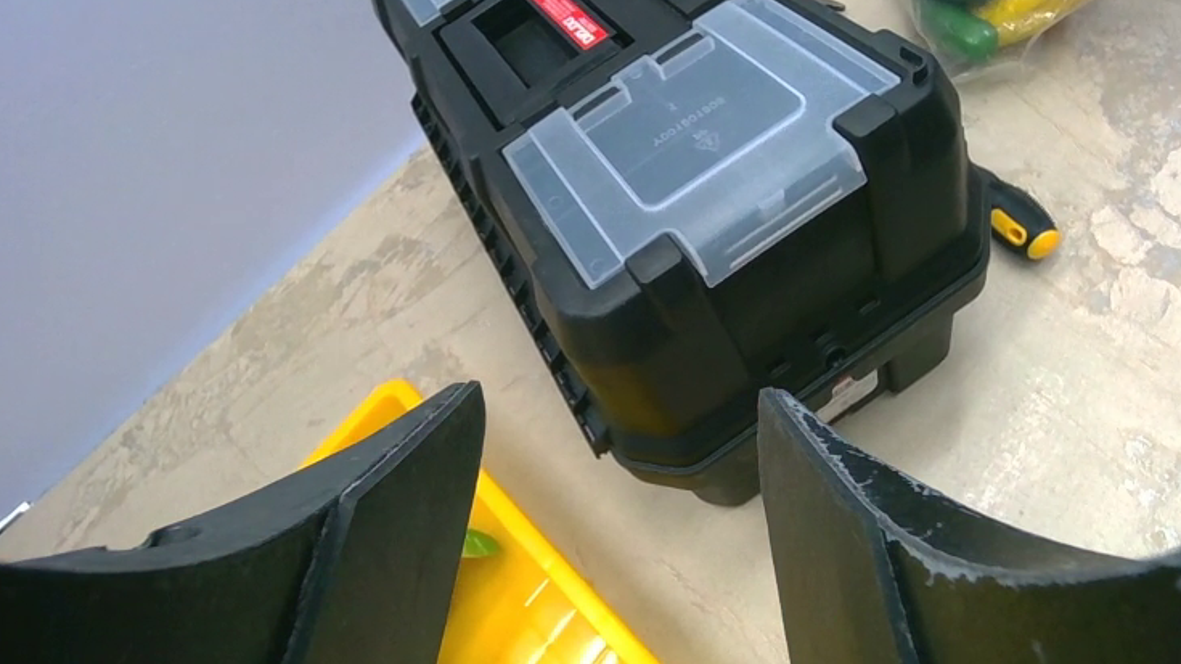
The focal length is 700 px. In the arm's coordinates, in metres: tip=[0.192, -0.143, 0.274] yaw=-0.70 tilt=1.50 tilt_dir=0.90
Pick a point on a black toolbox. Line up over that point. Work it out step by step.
Black toolbox: at (686, 169)
Going straight down, the gripper lands at: (818, 635)
Gap right in the image ≈ 0.002 m
Gap up in the image ≈ 0.127 m
Image right, in the arm's axes = (cos(yaw), sin(yaw)) = (cos(-0.70), sin(-0.70)) = (0.765, -0.644)
Image up, in the arm's axes = (-sin(yaw), cos(yaw)) = (0.644, 0.765)
Move = gap right · image right + gap up · image up = 0.002 · (0.765, -0.644) + 0.127 · (0.644, 0.765) = (0.083, 0.096) m
Target = tip + move = (0.192, -0.143) + (0.083, 0.096) = (0.275, -0.047) m
Distance to move = √(0.083² + 0.096²) = 0.127 m
Already lined up (within 0.02 m)? 0.127 ≥ 0.02, so no
